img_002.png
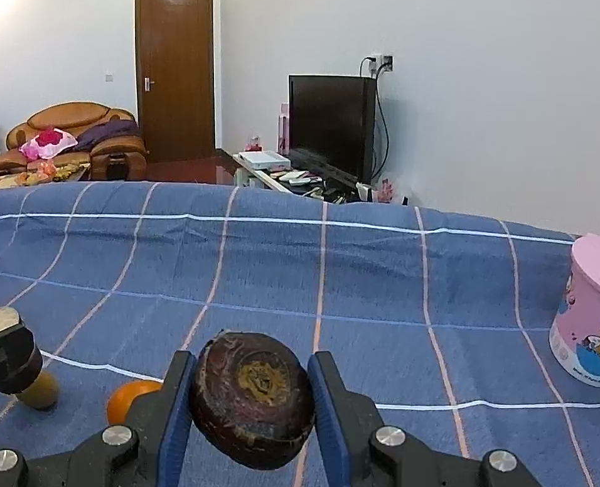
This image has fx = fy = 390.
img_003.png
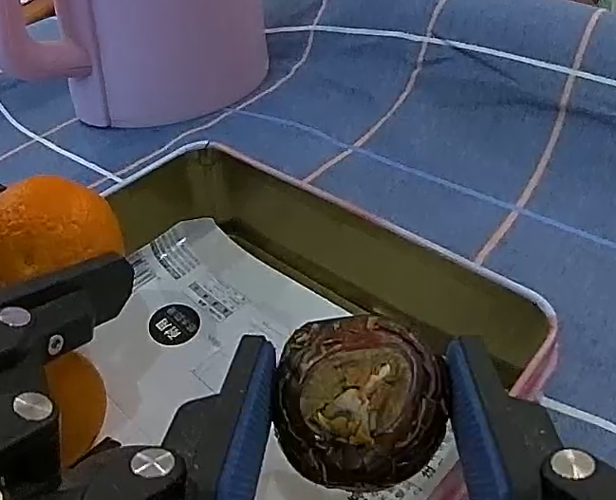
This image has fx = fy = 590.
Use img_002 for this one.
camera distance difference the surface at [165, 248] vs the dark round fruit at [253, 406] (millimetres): 244
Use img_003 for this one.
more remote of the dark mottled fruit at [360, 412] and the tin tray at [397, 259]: tin tray
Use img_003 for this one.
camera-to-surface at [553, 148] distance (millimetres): 265
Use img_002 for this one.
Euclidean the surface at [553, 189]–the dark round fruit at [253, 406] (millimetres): 1119
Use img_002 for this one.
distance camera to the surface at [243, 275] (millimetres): 325
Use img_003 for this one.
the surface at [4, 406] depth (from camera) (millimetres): 85
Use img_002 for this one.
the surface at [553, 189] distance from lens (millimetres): 914
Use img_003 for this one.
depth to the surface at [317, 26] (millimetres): 368
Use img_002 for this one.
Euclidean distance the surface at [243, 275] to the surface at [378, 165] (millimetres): 1440
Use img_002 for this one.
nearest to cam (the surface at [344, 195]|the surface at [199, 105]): surface at [344, 195]
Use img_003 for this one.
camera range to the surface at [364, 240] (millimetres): 183
